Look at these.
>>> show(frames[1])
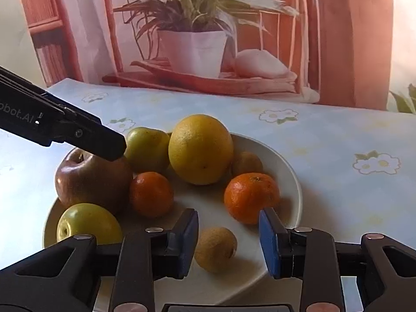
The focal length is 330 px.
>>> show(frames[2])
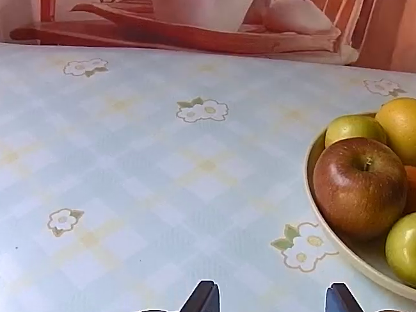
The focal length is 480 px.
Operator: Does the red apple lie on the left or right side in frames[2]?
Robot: Right.
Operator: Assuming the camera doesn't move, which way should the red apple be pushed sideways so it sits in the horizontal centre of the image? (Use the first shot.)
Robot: Right.
